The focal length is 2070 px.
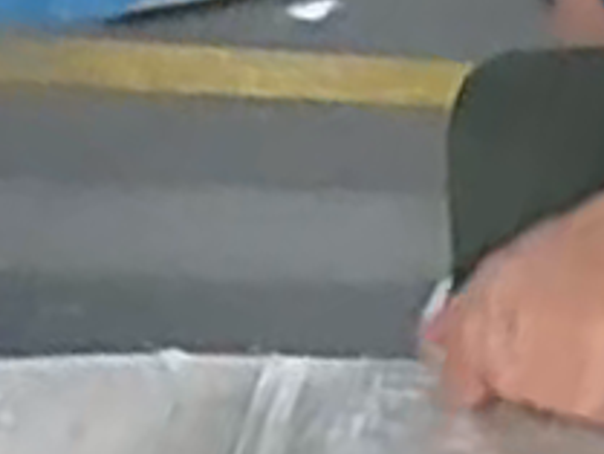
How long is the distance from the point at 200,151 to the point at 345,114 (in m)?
0.184

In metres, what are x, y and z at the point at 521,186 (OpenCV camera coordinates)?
(0.111, -0.021, 1.048)

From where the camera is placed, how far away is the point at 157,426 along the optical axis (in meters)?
1.097

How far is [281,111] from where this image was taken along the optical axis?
2605mm

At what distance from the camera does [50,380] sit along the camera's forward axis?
3.733 ft

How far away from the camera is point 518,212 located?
1051 mm

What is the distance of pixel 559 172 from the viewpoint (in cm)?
103.8

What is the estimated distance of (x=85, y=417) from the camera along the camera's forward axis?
3.635ft

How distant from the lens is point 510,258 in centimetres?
101.6

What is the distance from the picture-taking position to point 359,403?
3.606 feet

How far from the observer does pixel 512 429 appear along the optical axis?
107.8cm

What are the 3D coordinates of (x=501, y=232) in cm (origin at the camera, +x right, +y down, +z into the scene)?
(10.2, 0.3, 105.8)

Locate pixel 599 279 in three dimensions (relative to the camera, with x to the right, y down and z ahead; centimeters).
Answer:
(14.1, 2.4, 97.7)
